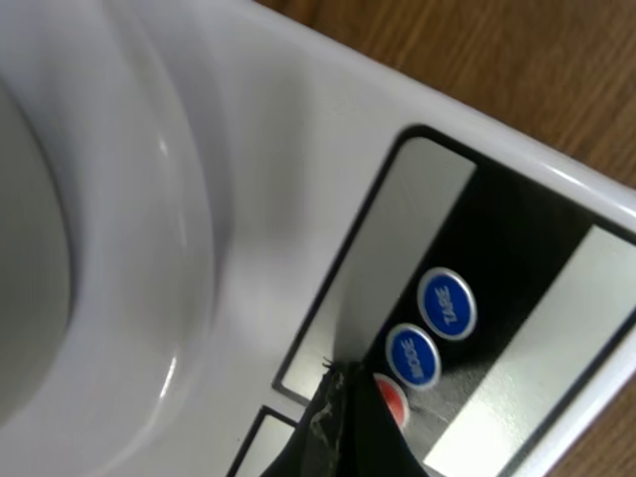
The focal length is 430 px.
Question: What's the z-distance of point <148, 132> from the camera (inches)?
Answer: 3.3 in

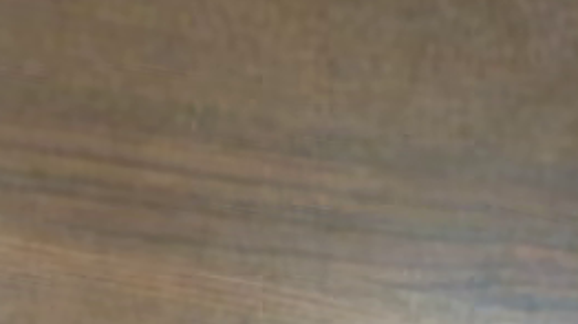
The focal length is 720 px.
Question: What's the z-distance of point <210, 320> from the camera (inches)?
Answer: 8.6 in

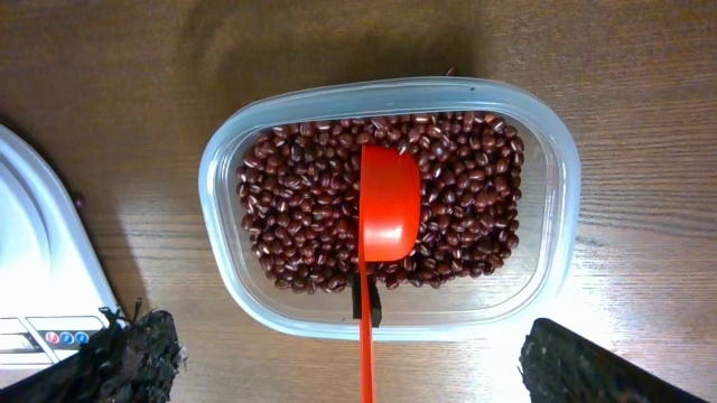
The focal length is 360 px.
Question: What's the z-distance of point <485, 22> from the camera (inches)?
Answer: 7.5 in

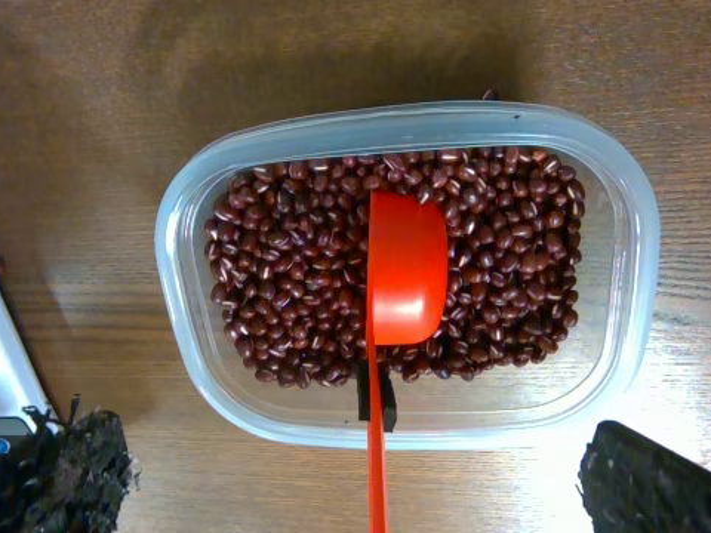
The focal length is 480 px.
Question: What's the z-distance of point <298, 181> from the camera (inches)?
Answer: 6.9 in

